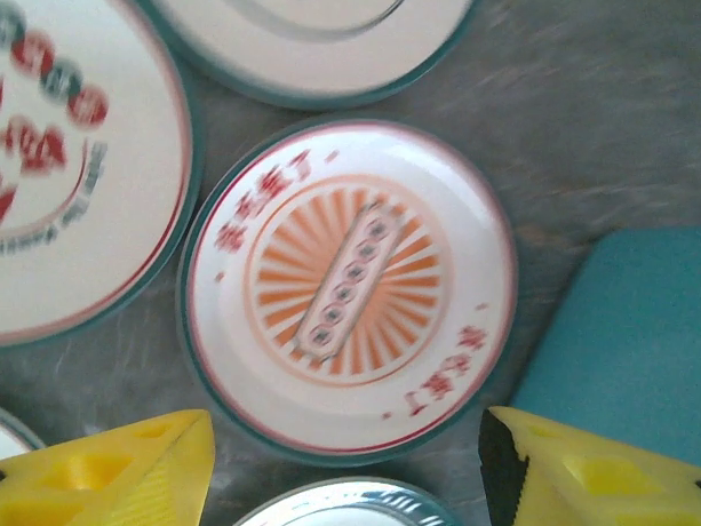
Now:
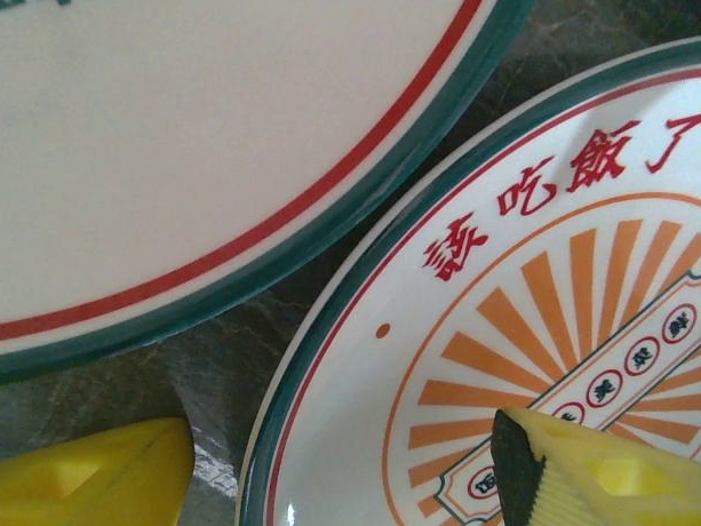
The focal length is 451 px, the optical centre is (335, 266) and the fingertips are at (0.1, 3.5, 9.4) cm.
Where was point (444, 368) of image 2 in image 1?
[262, 286]
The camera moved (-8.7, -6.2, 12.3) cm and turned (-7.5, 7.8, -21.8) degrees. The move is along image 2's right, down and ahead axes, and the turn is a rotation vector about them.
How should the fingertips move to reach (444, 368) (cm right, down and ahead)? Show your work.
Same point in image 1: (262, 286)
Lens distortion: small
Corrected for the turn = (262, 286) rotated by (7.5, -7.8, 21.8) degrees = (207, 186)
Disparity in x = 207 − 444 = -237 px
Pixels from centre = 207 − 335 = -128 px
Depth = (focal length × move right − pixels from centre × move ahead) ÷ disparity = (451 × (-8.7) − (-128) × 12.3) ÷ (-237) = (-3923.7 − (-1574.4)) ÷ (-237) = -2349.3 ÷ (-237) = 9.9 cm
Right of the camera = (x − centre x) × depth ÷ focal length = (444 − 335) × 9.9 ÷ 451 = 2.4 cm
Down from the camera = (y − centre y) × depth ÷ focal length = (368 − 266) × 9.9 ÷ 451 = 2.2 cm
Offset = (right, down, depth) − fingertips = (2.4, 2.2, 9.9) − (0.1, 3.5, 9.4) = (2.3, -1.3, 0.5) cm
Is that point where the fingertips would close? maybe
